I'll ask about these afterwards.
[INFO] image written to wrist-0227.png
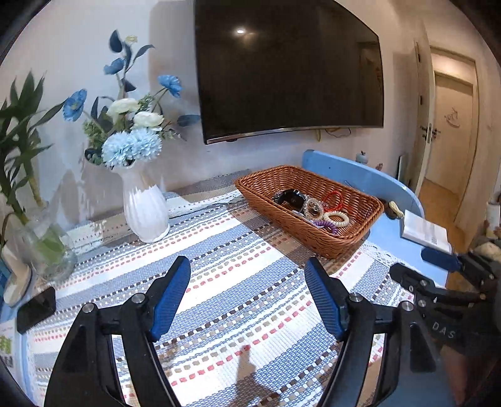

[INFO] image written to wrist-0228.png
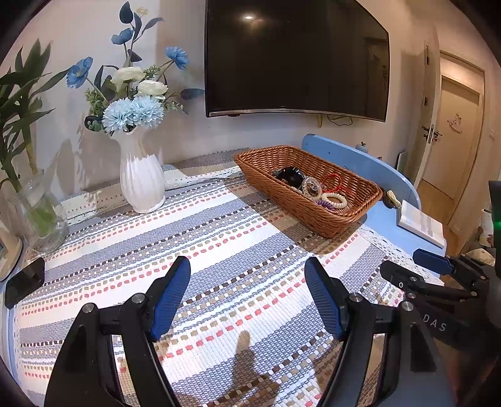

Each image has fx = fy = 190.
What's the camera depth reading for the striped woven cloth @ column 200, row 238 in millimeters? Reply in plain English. Looking through the camera, the striped woven cloth @ column 200, row 238 is about 302 mm away.
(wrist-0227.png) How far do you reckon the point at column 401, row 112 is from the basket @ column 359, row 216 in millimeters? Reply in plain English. Going straight from the point at column 401, row 112 to the basket @ column 359, row 216 covers 1717 mm.
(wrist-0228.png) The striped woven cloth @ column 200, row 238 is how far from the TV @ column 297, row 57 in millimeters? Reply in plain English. A string stretched from the TV @ column 297, row 57 to the striped woven cloth @ column 200, row 238 would measure 486 mm.
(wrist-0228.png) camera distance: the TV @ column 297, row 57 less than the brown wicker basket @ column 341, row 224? no
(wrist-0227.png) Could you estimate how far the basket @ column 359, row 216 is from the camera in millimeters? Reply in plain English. Seen from the camera, the basket @ column 359, row 216 lies at a depth of 362 mm.
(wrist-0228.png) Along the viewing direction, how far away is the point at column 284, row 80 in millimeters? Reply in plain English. Seen from the camera, the point at column 284, row 80 lies at a depth of 390 mm.
